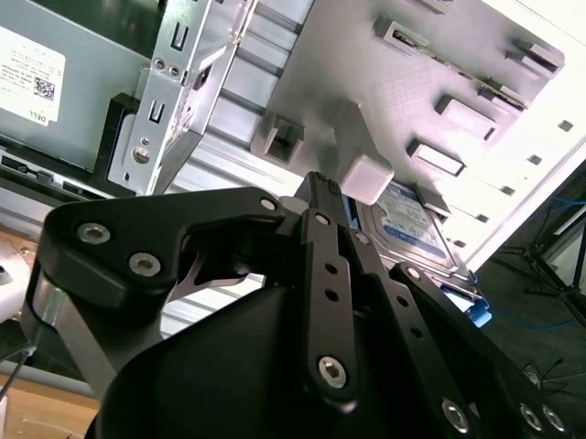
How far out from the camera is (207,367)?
0.205 feet

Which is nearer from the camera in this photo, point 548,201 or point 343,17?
point 343,17

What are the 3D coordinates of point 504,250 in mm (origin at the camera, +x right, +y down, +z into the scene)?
(794, 122, 1341)

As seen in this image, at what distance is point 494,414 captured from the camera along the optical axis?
81mm

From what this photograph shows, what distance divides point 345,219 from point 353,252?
0.022 m

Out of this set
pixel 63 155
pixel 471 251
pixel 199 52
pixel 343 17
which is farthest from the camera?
pixel 471 251

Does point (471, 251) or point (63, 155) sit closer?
point (63, 155)

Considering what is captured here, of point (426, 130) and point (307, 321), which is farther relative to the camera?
point (426, 130)

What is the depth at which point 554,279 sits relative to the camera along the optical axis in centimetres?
115.0

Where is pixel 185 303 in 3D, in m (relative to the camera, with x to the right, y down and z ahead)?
(-0.144, 0.116, 0.490)

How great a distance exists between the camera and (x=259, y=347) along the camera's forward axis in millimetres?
71

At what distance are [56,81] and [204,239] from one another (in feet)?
0.498

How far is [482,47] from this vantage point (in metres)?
0.307

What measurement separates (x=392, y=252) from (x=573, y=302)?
1.176 m

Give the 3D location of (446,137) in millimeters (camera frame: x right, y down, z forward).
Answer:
(149, -78, 349)

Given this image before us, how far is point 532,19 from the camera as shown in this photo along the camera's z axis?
0.299m

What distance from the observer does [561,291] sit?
1.089 metres

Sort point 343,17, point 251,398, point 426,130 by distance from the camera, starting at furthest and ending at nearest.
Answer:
point 426,130 → point 343,17 → point 251,398

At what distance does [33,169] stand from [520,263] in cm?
158.1

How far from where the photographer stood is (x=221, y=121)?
355 mm

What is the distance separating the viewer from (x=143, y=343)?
0.234 ft

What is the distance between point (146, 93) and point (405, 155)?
26.3cm

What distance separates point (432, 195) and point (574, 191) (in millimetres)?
1233
